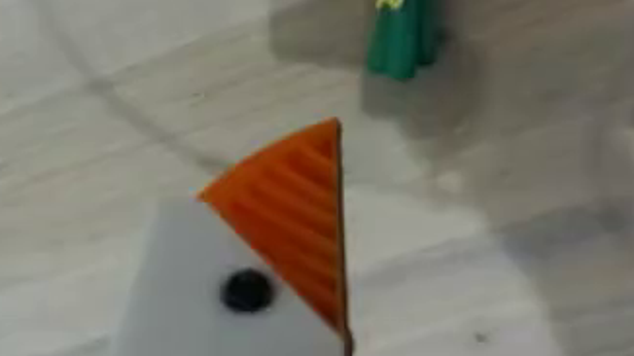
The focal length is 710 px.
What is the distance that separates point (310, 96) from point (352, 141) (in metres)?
0.030

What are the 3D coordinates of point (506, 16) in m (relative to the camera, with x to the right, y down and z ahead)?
(0.081, -0.069, 0.297)

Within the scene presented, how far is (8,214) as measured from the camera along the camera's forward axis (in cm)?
37.8

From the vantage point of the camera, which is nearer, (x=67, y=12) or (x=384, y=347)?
(x=67, y=12)

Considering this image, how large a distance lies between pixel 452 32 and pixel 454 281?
5.19 inches

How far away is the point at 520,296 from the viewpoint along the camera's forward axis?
365mm

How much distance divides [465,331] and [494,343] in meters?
0.017

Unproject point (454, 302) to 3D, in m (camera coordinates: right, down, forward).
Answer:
(0.071, 0.064, 0.371)

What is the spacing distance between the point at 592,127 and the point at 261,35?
155 millimetres

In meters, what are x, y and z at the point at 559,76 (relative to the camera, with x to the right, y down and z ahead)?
(0.107, -0.045, 0.307)

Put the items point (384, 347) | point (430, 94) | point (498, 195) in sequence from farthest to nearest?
point (384, 347) > point (498, 195) > point (430, 94)

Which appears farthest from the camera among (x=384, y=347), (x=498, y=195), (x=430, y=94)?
(x=384, y=347)

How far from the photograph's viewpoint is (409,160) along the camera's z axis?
33.5 cm

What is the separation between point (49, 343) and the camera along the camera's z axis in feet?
1.375

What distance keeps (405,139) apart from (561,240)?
0.306 ft

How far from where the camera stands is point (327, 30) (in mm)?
310

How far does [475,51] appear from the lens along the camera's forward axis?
0.306m

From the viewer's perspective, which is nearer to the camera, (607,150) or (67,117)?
(607,150)

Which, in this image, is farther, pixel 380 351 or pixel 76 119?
pixel 380 351

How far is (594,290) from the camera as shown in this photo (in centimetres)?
35.8

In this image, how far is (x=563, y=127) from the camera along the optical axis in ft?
1.041

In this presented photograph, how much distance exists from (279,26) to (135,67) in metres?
0.072

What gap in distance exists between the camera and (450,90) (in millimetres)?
316
